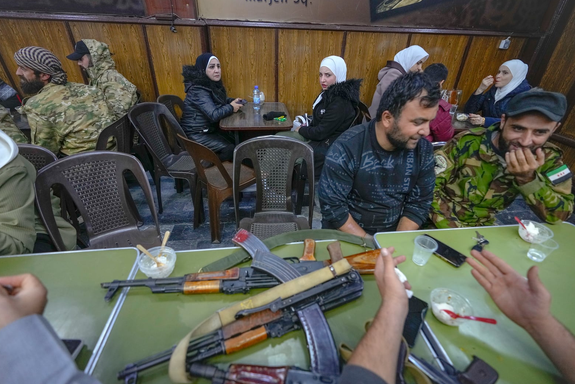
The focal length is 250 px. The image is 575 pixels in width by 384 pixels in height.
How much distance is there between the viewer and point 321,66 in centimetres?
314

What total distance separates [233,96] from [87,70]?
2181 mm

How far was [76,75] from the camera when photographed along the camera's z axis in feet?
13.6

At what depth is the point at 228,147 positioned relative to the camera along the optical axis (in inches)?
138

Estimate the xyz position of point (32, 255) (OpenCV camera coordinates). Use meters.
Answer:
(-1.30, 0.32, 1.27)

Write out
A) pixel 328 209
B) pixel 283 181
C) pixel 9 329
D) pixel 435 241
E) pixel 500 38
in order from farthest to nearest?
pixel 500 38, pixel 283 181, pixel 328 209, pixel 435 241, pixel 9 329

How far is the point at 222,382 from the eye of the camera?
802 mm

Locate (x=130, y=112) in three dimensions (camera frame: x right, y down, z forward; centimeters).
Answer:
(-168, -85, 266)

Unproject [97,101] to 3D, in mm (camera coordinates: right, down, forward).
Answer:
(-2205, -1053, 2883)

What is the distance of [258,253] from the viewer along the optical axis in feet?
3.99

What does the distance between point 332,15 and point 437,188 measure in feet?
11.6

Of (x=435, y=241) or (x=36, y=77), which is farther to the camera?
(x=36, y=77)

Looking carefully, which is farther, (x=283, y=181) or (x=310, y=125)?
(x=310, y=125)

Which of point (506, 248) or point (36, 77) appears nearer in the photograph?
point (506, 248)

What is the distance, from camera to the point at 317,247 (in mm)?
1367

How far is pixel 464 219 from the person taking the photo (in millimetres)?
2028

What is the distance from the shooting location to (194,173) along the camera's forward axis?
9.76ft

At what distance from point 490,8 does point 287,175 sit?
512 cm

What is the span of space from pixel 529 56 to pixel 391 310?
6.29m

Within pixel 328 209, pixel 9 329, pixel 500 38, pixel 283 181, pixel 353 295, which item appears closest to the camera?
pixel 9 329

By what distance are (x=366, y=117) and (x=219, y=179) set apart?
2401mm

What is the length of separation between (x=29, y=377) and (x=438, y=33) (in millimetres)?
5945

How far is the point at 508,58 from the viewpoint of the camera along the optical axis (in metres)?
4.72
